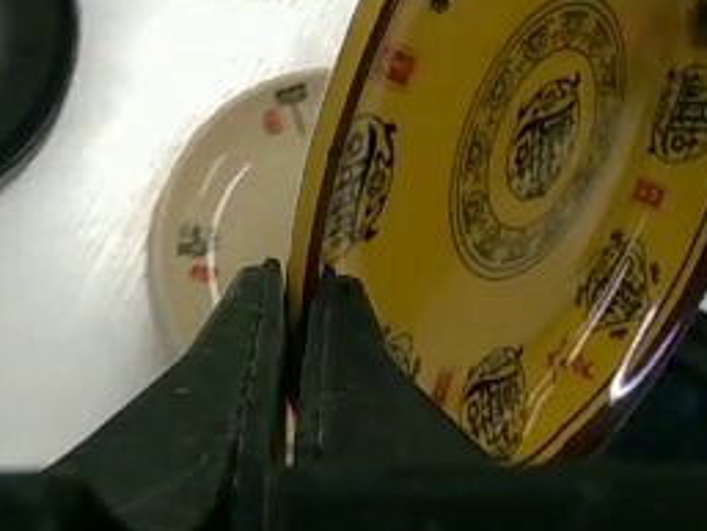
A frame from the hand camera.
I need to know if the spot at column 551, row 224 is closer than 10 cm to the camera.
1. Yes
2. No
2
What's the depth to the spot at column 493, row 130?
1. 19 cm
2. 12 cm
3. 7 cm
1
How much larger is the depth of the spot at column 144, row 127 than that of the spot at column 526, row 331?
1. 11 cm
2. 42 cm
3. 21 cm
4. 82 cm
3
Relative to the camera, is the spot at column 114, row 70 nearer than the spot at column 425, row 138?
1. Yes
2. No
2
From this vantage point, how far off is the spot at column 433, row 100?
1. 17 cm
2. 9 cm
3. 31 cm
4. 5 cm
1
